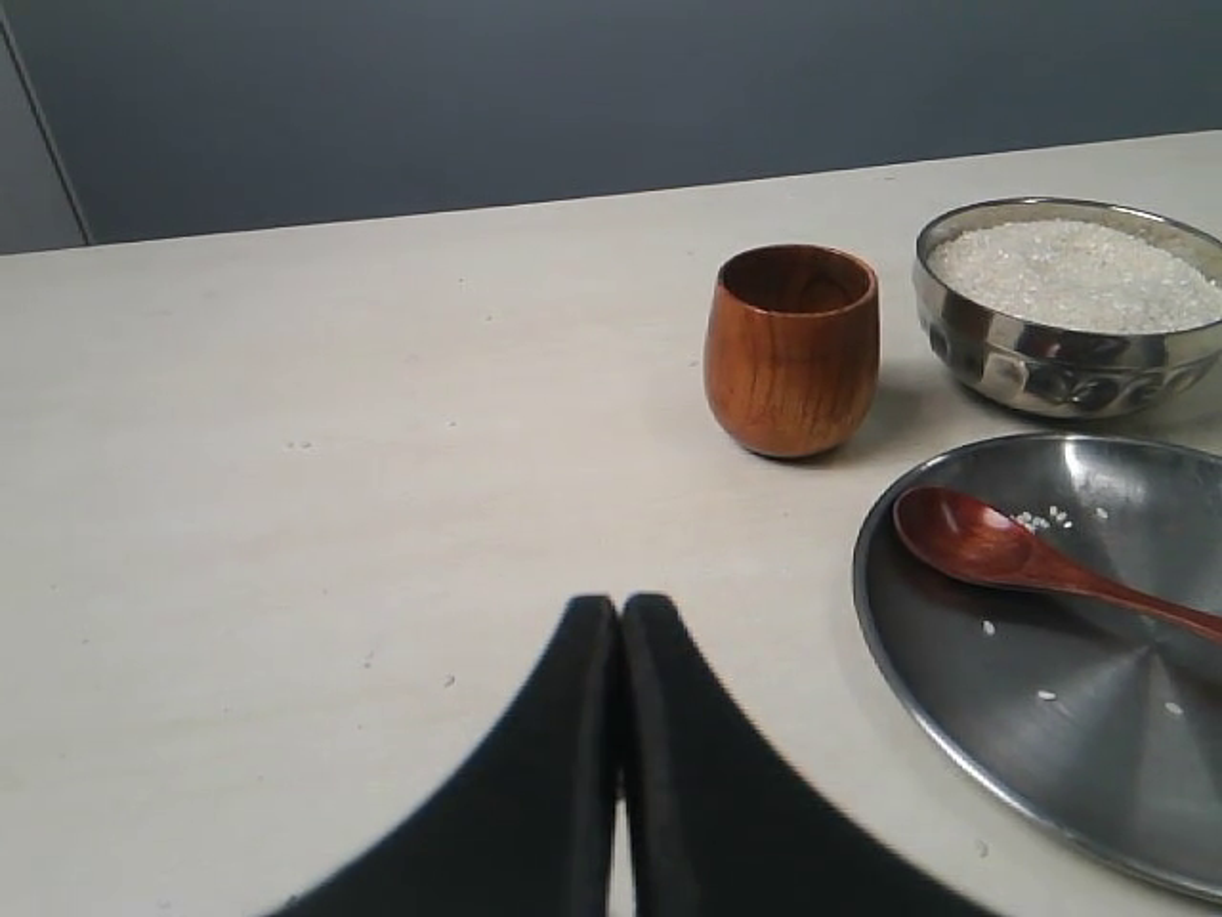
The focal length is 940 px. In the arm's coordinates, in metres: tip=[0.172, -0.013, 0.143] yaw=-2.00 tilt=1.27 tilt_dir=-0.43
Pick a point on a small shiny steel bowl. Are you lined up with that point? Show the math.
Small shiny steel bowl: at (1045, 371)
Going straight down, the gripper lands: below the picture
Gap right in the picture: about 0.177 m
Gap up in the picture: about 0.240 m
Picture right, in the arm's axes = (cos(yaw), sin(yaw)) = (cos(-2.00), sin(-2.00)) = (-0.416, -0.909)
Picture up, in the arm's axes = (-sin(yaw), cos(yaw)) = (0.909, -0.416)
Move = gap right * picture right + gap up * picture up = 0.177 * (-0.416, -0.909) + 0.240 * (0.909, -0.416) = (0.145, -0.261) m
Target = tip + move = (0.172, -0.013) + (0.145, -0.261) = (0.317, -0.274) m
Length of the move = sqrt(0.145^2 + (-0.261)^2) = 0.299 m
Lined up (within 0.02 m)? 0.299 >= 0.02, so no
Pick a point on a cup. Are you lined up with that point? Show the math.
Cup: at (791, 342)
Going straight down, the gripper lands: below the picture
Gap right in the picture: about 0.071 m
Gap up in the picture: about 0.235 m
Picture right, in the arm's axes = (cos(yaw), sin(yaw)) = (cos(-2.00), sin(-2.00)) = (-0.416, -0.909)
Picture up, in the arm's axes = (-sin(yaw), cos(yaw)) = (0.909, -0.416)
Move = gap right * picture right + gap up * picture up = 0.071 * (-0.416, -0.909) + 0.235 * (0.909, -0.416) = (0.184, -0.162) m
Target = tip + move = (0.172, -0.013) + (0.184, -0.162) = (0.356, -0.175) m
Length of the move = sqrt(0.184^2 + (-0.162)^2) = 0.245 m
Lined up (within 0.02 m)? 0.245 >= 0.02, so no
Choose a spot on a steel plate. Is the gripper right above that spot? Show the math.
Steel plate: at (1075, 705)
Going straight down, the gripper lands: below the picture
Gap right in the picture: about 0.148 m
Gap up in the picture: about 0.109 m
Picture right, in the arm's axes = (cos(yaw), sin(yaw)) = (cos(-2.00), sin(-2.00)) = (-0.416, -0.909)
Picture up, in the arm's axes = (-sin(yaw), cos(yaw)) = (0.909, -0.416)
Move = gap right * picture right + gap up * picture up = 0.148 * (-0.416, -0.909) + 0.109 * (0.909, -0.416) = (0.038, -0.180) m
Target = tip + move = (0.172, -0.013) + (0.038, -0.180) = (0.210, -0.193) m
Length of the move = sqrt(0.038^2 + (-0.180)^2) = 0.184 m
Lined up (within 0.02 m)? 0.184 >= 0.02, so no
